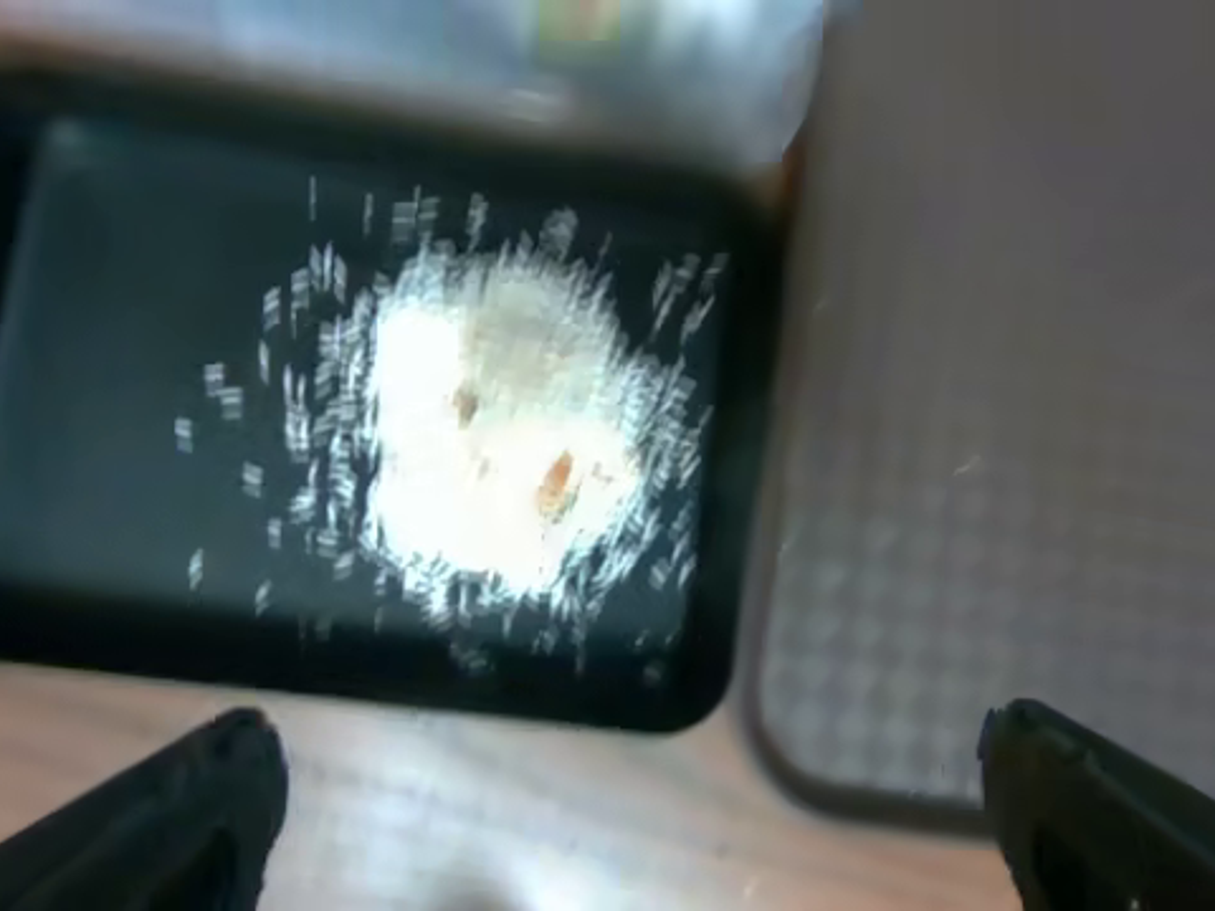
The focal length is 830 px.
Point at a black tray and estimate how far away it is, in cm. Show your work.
Position in the image: (127, 198)
Edge pixels: (268, 687), (336, 112)
Apparent span = √((336 - 268)² + (687 - 112)²) = 579 px
Physical span ≈ 20.3 cm
Distance = focal length · physical span / apparent span = 830 · 20.3 / 579 = 29.1 cm
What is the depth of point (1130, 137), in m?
0.336
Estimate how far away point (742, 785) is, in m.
0.294
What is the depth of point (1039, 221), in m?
0.328
